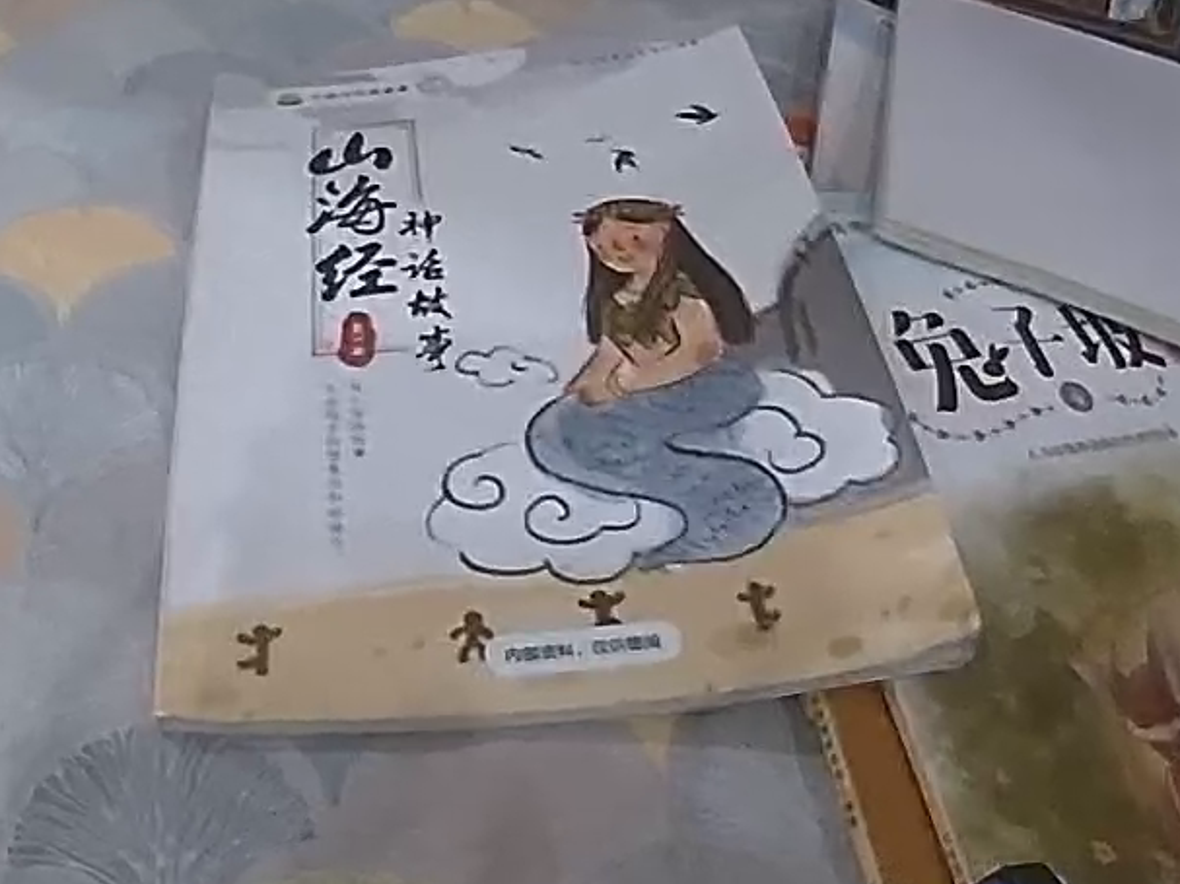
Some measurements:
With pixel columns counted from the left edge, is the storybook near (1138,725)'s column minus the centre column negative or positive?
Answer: positive
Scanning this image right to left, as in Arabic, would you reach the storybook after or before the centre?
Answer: before
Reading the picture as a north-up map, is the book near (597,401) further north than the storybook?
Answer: yes
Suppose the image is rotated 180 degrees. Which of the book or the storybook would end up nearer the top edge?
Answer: the storybook
